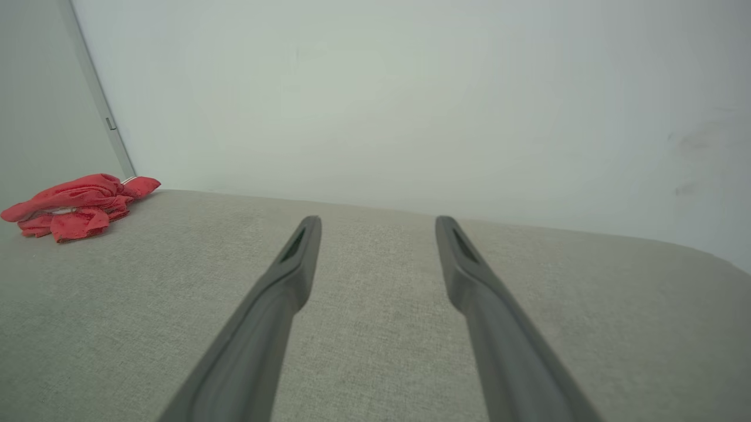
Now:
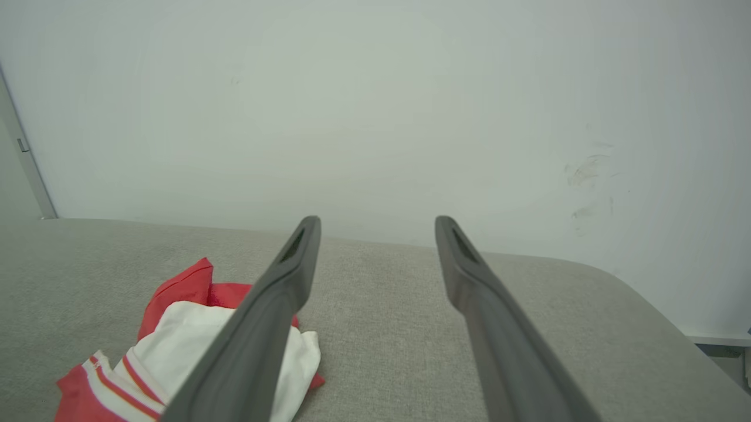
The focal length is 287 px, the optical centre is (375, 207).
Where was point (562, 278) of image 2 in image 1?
[669, 261]
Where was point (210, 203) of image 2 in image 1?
[277, 176]
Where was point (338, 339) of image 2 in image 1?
[423, 312]
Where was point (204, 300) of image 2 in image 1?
hidden
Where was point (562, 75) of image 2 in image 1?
[673, 26]
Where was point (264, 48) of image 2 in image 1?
[329, 15]
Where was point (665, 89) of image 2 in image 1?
out of view
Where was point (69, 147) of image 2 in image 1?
[150, 125]
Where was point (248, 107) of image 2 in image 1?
[313, 78]
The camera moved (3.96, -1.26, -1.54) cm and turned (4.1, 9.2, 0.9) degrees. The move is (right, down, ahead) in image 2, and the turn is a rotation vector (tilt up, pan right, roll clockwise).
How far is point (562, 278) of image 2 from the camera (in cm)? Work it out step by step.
In image 1: (669, 261)
Lens distortion: too large to triangulate
Depth ≈ 40.6 cm
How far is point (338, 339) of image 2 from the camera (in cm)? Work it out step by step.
In image 1: (423, 312)
Lens distortion: small
Without the rotation = (423, 312) rotated by (-4.1, -9.2, -0.9) degrees = (379, 334)
Shift in x = 379 − 338 = 41 px
Pixels from centre = 379 − 375 = 4 px
Depth = (focal length × move right − pixels from centre × move ahead) ÷ shift = (287 × 3.96 − 4 × (-1.54)) ÷ 41 = (1136.52 − (-6.16)) ÷ 41 = 1142.68 ÷ 41 = 27.9 cm
